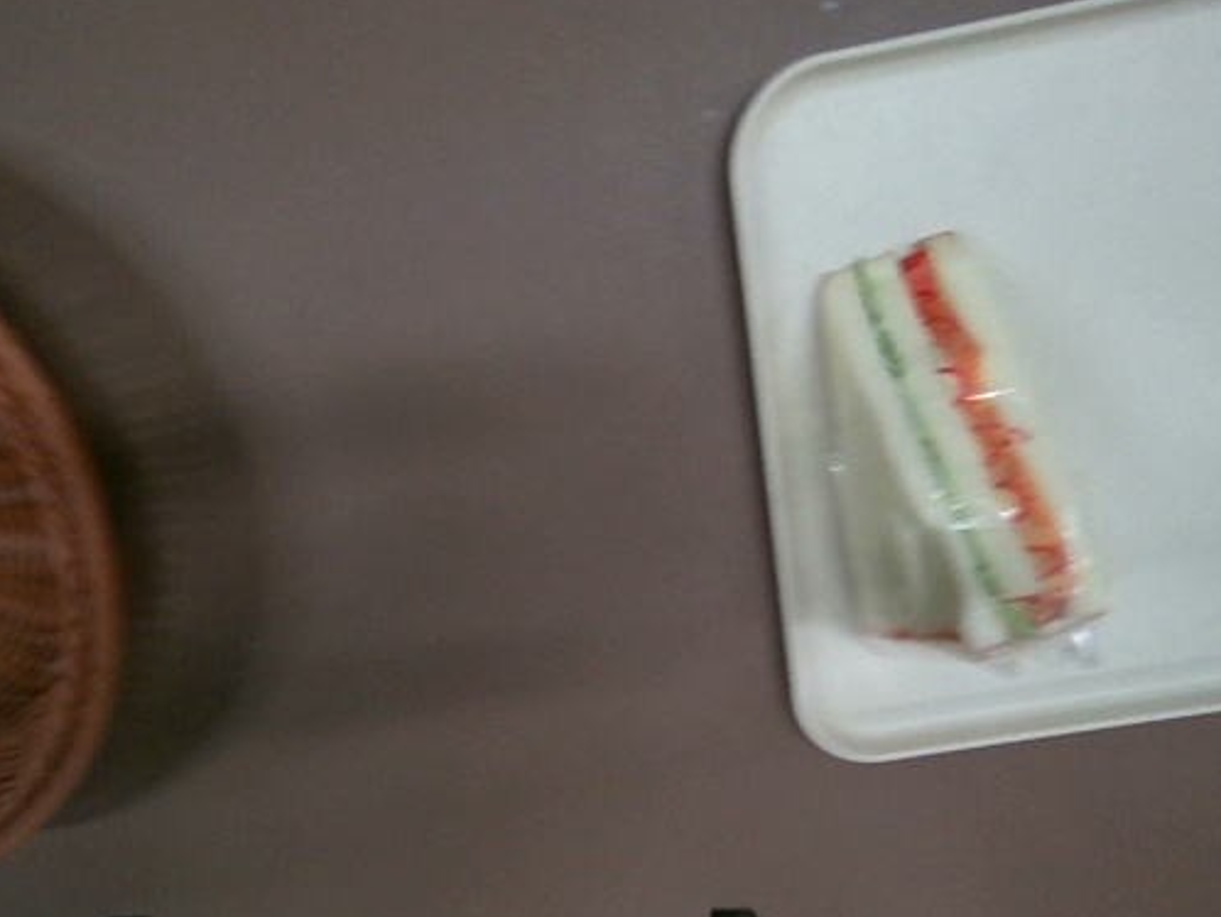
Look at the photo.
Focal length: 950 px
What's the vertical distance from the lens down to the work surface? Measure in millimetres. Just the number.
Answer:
363
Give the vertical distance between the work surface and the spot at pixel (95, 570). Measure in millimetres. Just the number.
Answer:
60
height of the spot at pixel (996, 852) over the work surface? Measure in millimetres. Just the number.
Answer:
0
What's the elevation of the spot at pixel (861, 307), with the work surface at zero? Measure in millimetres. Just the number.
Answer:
17
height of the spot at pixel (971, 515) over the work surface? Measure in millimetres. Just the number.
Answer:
78
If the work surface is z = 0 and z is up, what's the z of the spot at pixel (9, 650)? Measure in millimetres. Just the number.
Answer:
18
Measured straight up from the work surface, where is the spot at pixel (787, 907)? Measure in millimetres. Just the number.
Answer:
0
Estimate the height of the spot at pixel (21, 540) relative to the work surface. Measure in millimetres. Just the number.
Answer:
17
